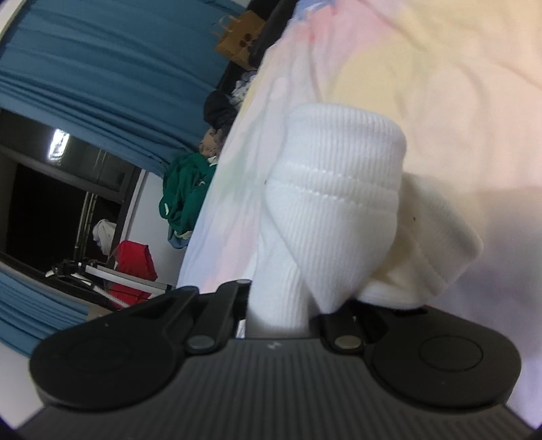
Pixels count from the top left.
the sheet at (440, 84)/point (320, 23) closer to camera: the sheet at (440, 84)
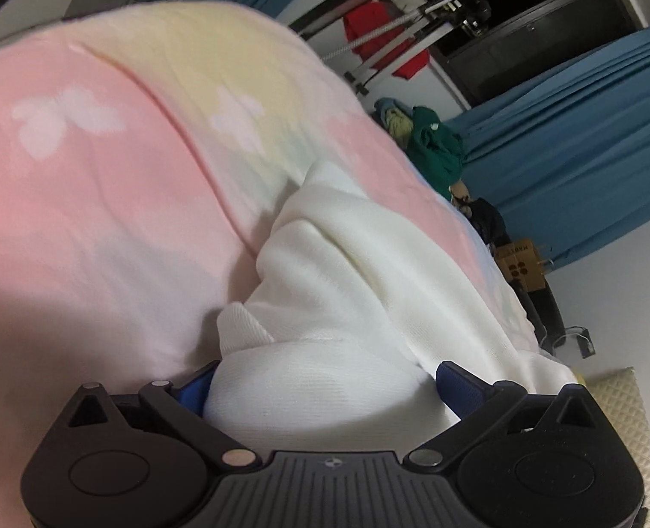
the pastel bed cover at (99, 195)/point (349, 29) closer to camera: the pastel bed cover at (99, 195)
